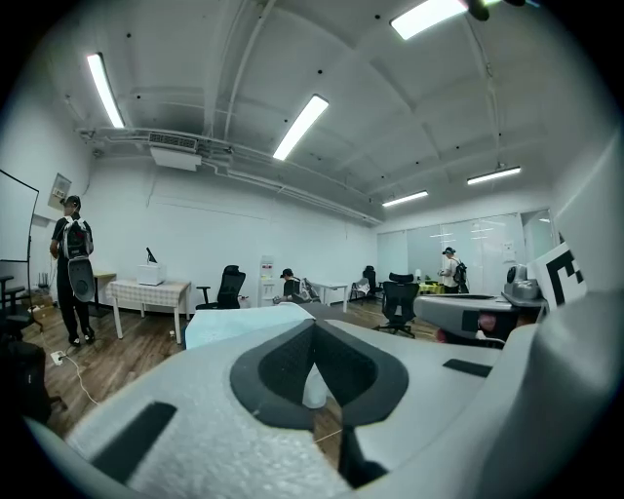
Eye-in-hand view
[request] Depth to the long ceiling lights at <300, 128>, please. Measure in cm.
[reply] The long ceiling lights at <300, 128> sits about 142 cm away.
[request] Say which is more distant from the camera: the spot at pixel <190, 202> or the spot at pixel <402, 314>.
[reply] The spot at pixel <190, 202> is further.
[request] Can you estimate how far the spot at pixel <320, 152> is from the long ceiling lights at <300, 128>? Measure in cm.
[reply] Approximately 150 cm.
